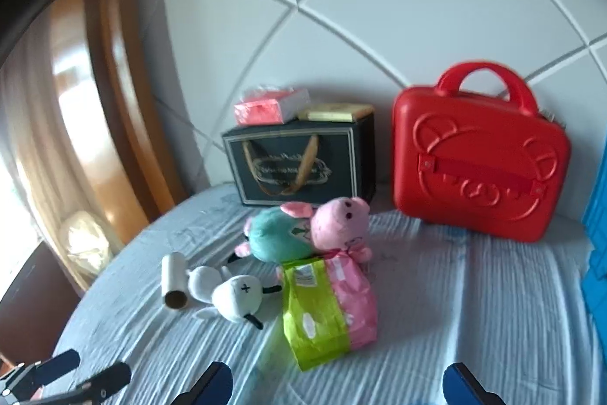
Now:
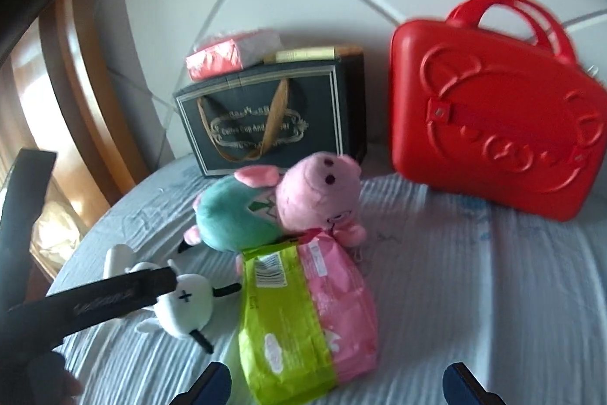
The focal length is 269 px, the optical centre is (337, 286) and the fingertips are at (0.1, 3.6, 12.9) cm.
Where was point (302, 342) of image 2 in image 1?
[328, 318]
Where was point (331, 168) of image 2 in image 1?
[349, 208]
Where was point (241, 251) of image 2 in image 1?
[281, 263]
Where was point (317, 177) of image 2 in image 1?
[340, 214]
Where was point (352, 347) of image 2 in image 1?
[360, 322]
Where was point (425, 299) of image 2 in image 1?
[413, 299]
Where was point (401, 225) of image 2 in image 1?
[399, 249]
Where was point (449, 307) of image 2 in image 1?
[430, 305]
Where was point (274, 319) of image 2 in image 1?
[309, 305]
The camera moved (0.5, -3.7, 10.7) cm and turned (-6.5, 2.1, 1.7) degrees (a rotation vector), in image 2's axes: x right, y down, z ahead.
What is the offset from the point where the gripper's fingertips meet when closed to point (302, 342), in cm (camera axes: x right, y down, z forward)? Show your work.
Match in image 1: (328, 318)
Lens distortion: small
Corrected for the turn = (328, 318) rotated by (6.5, -2.1, -1.7) degrees = (319, 288)
Shift in y = 288 - 342 = -54 px
Pixels from centre = 288 - 286 = 2 px
Depth = (focal length * move down - pixels from centre * move ahead) / shift = (269 * (-3.7) - 2 * 10.7) / (-54) = (-995.3 - 21.4) / (-54) = -1016.7 / (-54) = 18.8 cm
Right of the camera = (x - centre x) * depth / focal length = (302 - 337) * 18.8 / 269 = -2.4 cm
Down from the camera = (y - centre y) * depth / focal length = (342 - 286) * 18.8 / 269 = 3.9 cm
From the fingertips = (right, down, depth) - fingertips = (-2.4, 3.9, 18.8) - (0.1, 3.6, 12.9) = (-2.5, 0.3, 5.9) cm
Between the fingers? no
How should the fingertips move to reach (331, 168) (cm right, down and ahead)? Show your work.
Match in image 1: (349, 208)
Lens distortion: small
Corrected for the turn = (349, 208) rotated by (6.5, -2.1, -1.7) degrees = (337, 174)
Shift in x = 337 - 331 = 6 px, too small to triangulate
Depth: about 19.1 cm
Right of the camera: about -0.5 cm
Down from the camera: about -9.0 cm
From the fingertips = (right, down, depth) - fingertips = (-0.5, -9.0, 19.1) - (0.1, 3.6, 12.9) = (-0.6, -12.6, 6.2) cm
Between the fingers? no
